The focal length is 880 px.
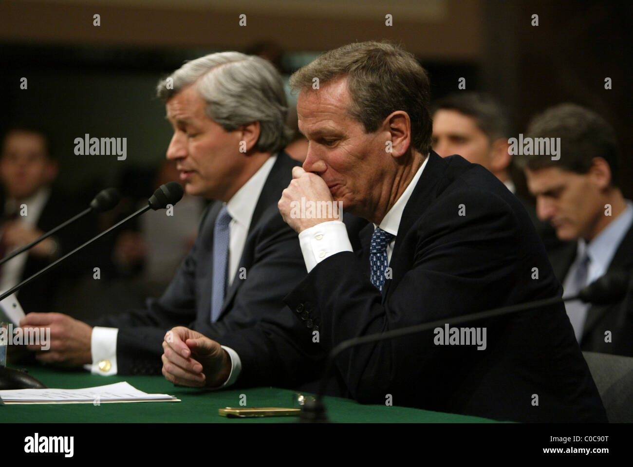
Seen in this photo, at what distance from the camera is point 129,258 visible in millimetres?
6117

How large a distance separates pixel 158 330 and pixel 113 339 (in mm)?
156

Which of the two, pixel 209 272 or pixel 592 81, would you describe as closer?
pixel 209 272

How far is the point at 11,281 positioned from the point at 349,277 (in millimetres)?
3566

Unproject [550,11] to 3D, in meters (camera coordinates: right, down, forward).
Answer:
(1.76, -1.67, 6.65)

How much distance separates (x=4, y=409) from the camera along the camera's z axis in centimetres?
202

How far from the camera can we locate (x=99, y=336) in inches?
115

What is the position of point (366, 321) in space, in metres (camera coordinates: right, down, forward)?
(0.12, 0.21, 2.13)

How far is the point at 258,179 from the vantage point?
3.25m

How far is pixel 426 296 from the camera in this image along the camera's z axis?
2.13 metres

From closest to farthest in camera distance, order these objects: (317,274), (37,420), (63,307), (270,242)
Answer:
(37,420)
(317,274)
(270,242)
(63,307)

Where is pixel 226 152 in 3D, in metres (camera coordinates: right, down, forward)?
(-0.33, -0.30, 3.24)

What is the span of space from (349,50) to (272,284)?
0.80 m

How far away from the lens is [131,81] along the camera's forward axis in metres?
7.64

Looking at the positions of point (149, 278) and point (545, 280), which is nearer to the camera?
point (545, 280)

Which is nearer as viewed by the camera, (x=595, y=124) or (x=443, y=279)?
(x=443, y=279)

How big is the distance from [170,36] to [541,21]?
2.90 meters

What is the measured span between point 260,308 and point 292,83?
2.36 feet

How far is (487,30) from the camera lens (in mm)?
7320

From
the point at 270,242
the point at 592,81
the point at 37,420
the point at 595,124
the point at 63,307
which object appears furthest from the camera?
the point at 592,81

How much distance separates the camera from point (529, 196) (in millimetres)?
5504

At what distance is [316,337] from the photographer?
2.67m

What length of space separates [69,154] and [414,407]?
20.8 feet
